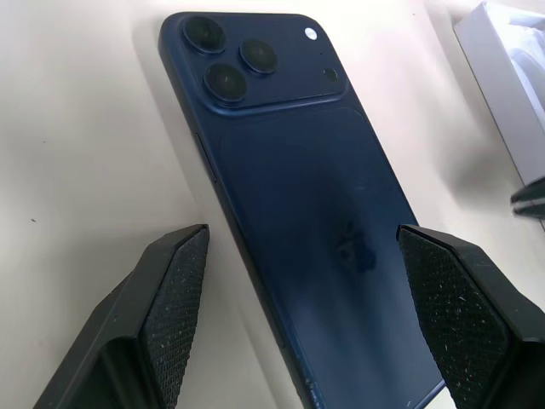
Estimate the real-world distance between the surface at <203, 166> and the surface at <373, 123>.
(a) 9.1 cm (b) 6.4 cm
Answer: a
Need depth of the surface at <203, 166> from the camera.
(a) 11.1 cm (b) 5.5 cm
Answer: a
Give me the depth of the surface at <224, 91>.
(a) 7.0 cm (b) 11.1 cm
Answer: b
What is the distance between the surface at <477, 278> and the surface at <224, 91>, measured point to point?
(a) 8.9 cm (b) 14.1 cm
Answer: a
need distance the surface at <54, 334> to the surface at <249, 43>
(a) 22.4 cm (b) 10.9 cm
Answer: b
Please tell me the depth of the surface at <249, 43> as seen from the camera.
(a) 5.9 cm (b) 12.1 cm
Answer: b
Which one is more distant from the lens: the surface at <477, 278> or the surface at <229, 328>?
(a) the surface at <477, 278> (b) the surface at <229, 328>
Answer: b
